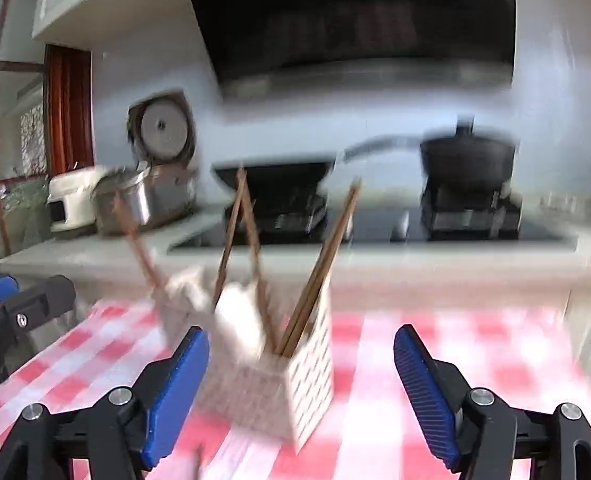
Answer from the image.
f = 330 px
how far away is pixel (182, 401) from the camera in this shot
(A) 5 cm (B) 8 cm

B

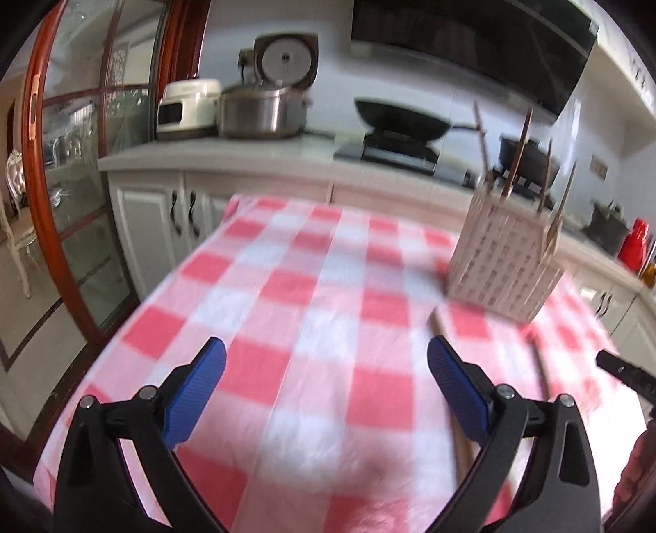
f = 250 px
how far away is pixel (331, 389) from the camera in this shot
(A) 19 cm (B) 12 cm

A

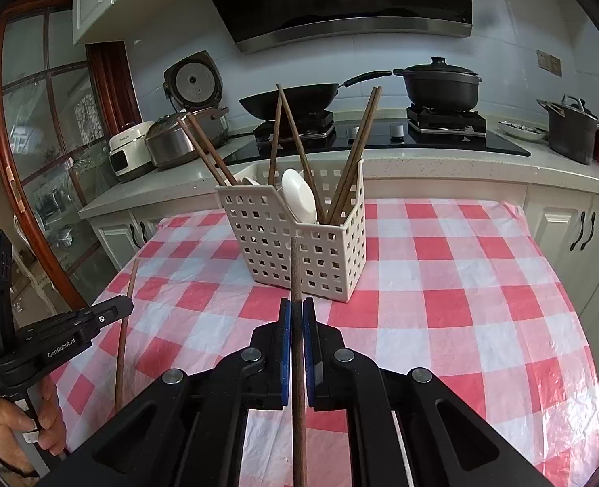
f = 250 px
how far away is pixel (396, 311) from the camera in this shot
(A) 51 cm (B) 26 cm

B

